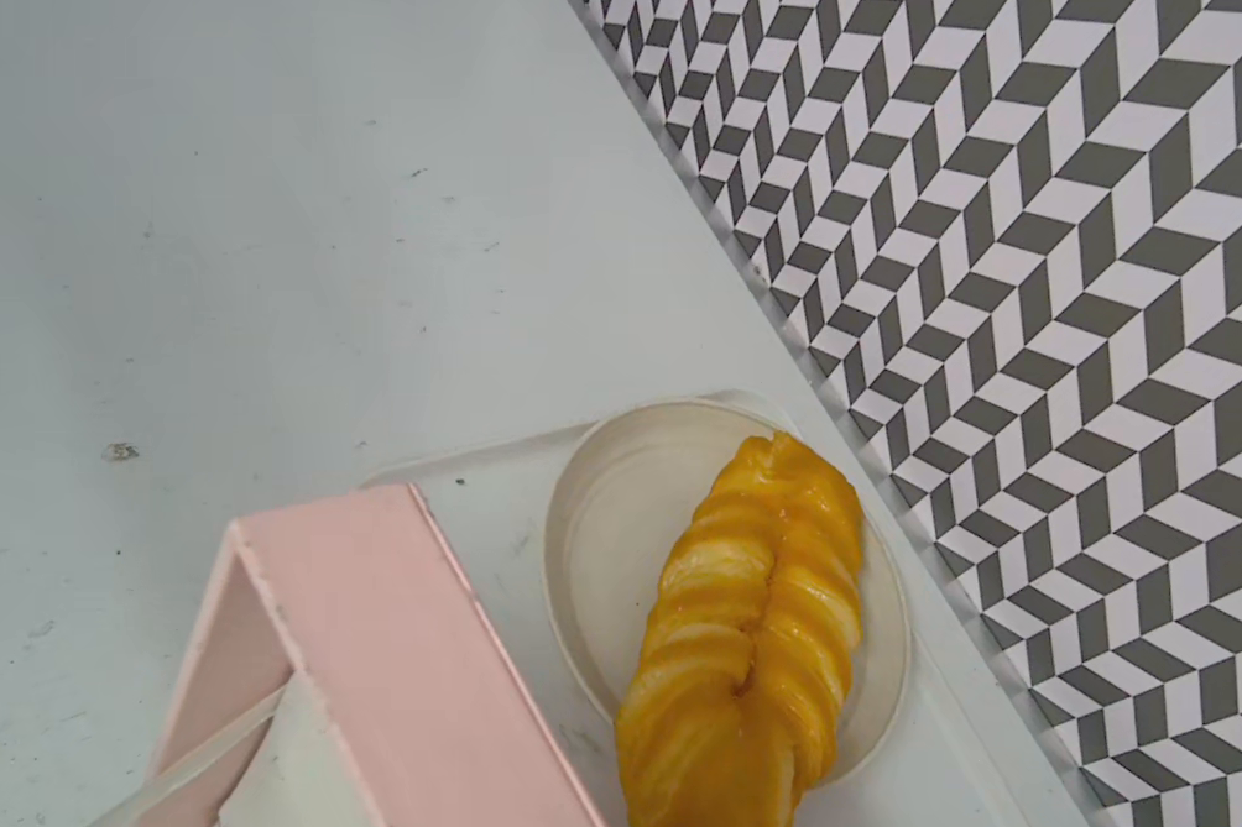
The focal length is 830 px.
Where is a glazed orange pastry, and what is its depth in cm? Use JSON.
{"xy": [726, 726], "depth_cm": 33.2}
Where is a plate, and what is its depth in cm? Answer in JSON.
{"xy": [636, 479], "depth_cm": 44.2}
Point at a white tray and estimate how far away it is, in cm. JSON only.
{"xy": [924, 823], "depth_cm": 41.8}
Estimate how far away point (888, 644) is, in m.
0.456
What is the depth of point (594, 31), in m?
0.654
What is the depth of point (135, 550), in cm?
33.3
